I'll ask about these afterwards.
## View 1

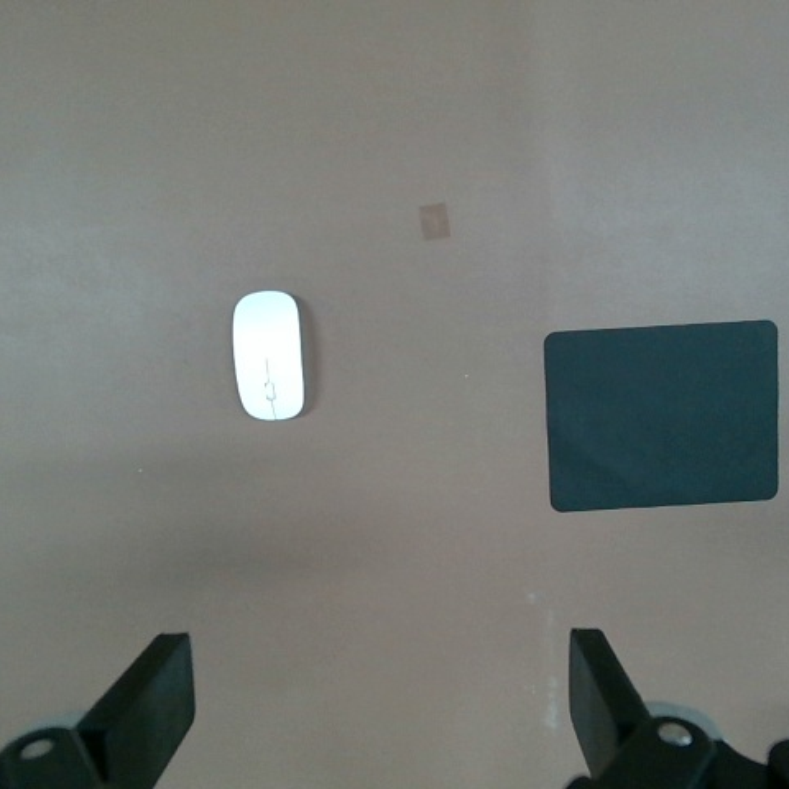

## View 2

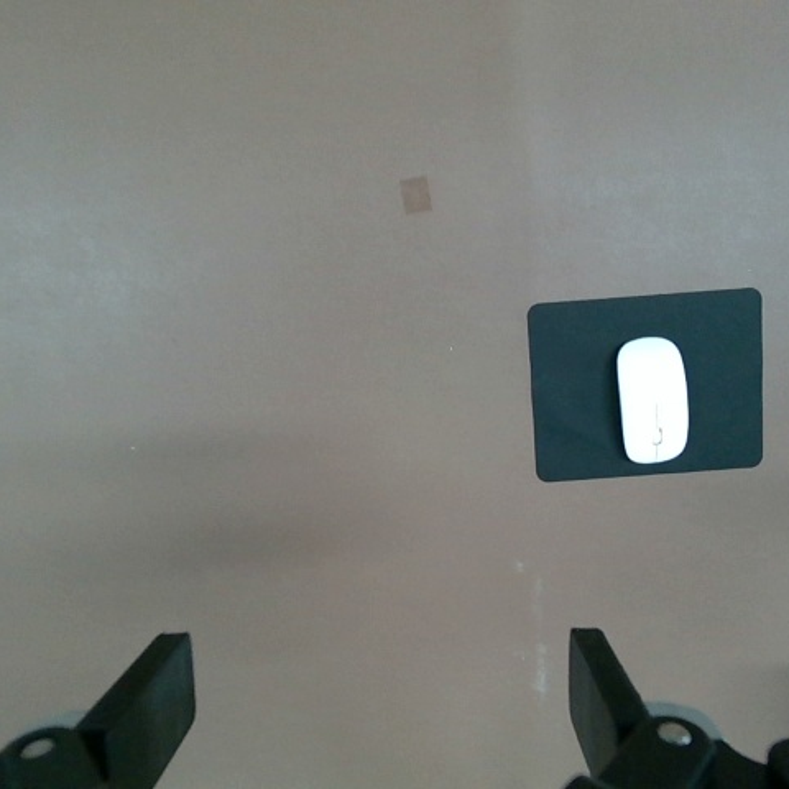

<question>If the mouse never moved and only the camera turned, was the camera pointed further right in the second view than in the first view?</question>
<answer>no</answer>
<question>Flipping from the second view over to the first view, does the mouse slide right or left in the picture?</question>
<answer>left</answer>
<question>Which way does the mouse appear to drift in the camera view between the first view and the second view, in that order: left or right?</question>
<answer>right</answer>
